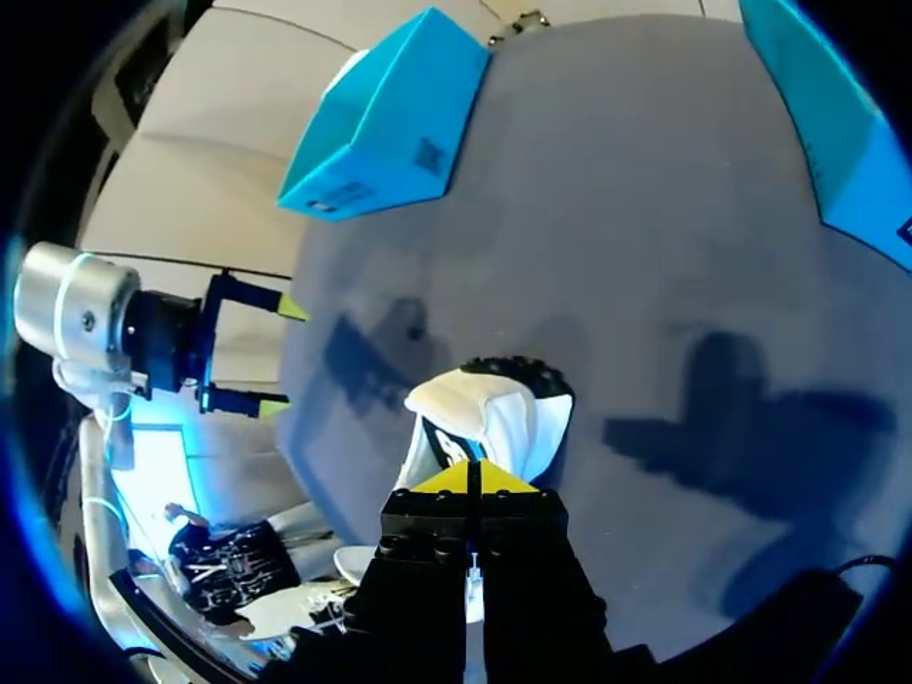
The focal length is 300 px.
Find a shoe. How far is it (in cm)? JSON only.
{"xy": [499, 409], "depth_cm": 18.1}
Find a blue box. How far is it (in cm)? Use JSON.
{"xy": [378, 148], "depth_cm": 25.1}
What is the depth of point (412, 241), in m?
0.372
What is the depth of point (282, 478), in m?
1.665
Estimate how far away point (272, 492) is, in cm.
158.3
